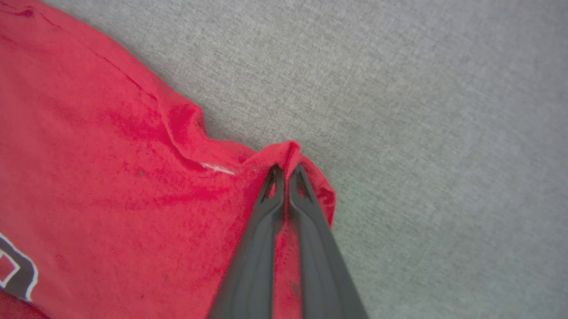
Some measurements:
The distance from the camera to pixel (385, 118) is 115 mm.
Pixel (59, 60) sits 117 mm from the camera.
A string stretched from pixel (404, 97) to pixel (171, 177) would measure 133 mm.
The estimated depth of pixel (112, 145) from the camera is 118 mm.
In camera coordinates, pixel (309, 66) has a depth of 116 mm.
